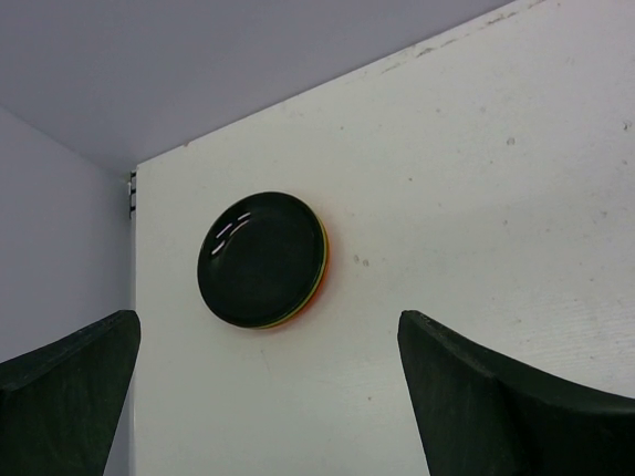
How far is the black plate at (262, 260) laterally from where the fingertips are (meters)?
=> Maybe 0.017 m left.
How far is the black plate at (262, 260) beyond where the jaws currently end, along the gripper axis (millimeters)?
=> 226 mm more.
